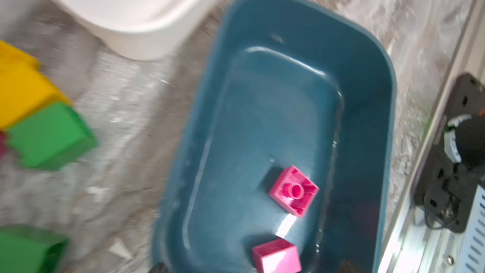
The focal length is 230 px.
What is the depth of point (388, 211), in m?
0.26
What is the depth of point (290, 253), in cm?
19.3
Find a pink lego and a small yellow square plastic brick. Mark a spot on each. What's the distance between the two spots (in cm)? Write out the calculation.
Pink lego: at (293, 191), depth ≈ 21.9 cm
Small yellow square plastic brick: at (20, 91), depth ≈ 17.0 cm
Gap across the image ≈ 22.2 cm
Depth gap = 21.9 - 17.0 = 4.9 cm
Distance = √(gap across the image² + depth gap²) = √(22.2² + 4.9²) = 22.7 cm
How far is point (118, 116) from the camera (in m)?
0.21
